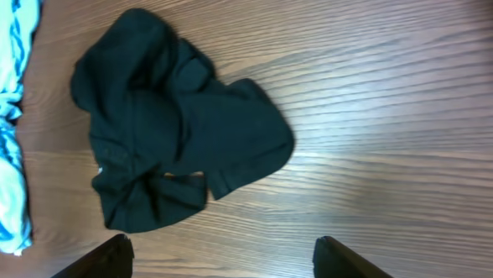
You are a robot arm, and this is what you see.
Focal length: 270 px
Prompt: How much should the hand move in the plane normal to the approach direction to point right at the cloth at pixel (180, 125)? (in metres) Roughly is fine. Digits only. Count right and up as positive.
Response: -0.06, -0.05

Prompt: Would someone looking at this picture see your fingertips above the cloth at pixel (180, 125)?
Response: no

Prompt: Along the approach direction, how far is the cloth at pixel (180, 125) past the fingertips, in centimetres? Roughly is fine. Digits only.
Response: 28

